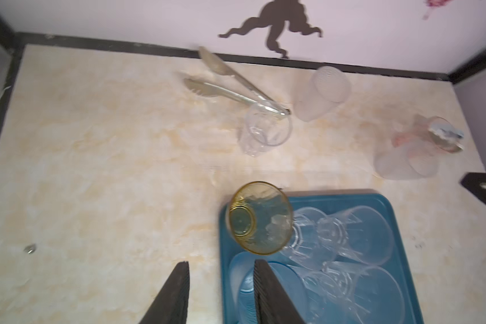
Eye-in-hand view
> Give the along-axis distance from the fingertip plane to the tray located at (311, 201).
(A) 25.8 cm
(B) 14.6 cm
(C) 8.2 cm
(A) 25.8 cm
> left or right of the jaws: the tray
(A) left
(B) right
(B) right
